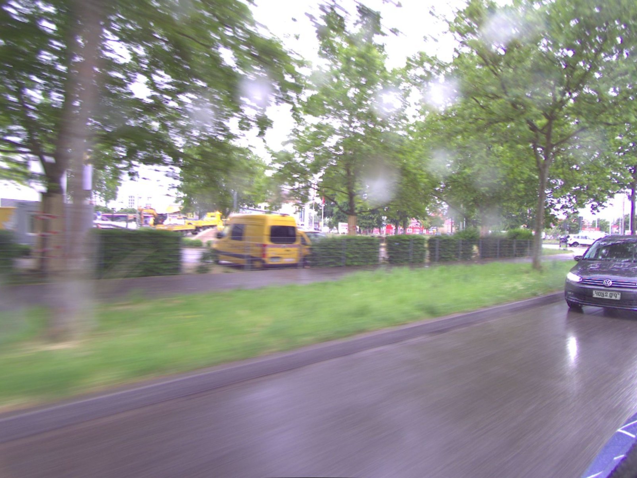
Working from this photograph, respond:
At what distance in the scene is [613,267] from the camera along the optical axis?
25.9 ft

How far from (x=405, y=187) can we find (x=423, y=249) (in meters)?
4.81

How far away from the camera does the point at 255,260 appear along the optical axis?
17.1 metres

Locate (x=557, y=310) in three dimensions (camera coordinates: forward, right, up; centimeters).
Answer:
(832, 499, -143)

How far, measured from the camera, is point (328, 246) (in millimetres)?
17557

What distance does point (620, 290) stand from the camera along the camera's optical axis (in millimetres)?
7784

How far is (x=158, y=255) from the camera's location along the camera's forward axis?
12.8m

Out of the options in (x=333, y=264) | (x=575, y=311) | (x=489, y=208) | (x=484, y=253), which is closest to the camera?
(x=575, y=311)

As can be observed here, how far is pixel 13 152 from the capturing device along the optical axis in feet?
173

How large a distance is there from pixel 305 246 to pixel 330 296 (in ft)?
29.3

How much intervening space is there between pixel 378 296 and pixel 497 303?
2451mm

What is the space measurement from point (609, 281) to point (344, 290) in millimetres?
5438

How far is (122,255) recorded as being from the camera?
475 inches

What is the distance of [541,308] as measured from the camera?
28.8 ft

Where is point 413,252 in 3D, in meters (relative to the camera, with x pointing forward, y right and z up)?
(21.60, 5.17, -0.72)

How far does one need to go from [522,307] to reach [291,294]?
5.14m

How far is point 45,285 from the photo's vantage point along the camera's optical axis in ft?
33.5

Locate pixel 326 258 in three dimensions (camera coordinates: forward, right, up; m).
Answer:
(17.53, 0.36, -0.83)

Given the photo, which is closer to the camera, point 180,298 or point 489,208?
point 180,298

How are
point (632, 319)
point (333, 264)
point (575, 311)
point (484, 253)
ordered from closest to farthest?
point (632, 319), point (575, 311), point (333, 264), point (484, 253)

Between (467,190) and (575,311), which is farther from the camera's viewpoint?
(467,190)

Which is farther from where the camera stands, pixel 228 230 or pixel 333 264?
pixel 228 230

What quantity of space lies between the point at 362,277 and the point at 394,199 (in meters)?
14.2
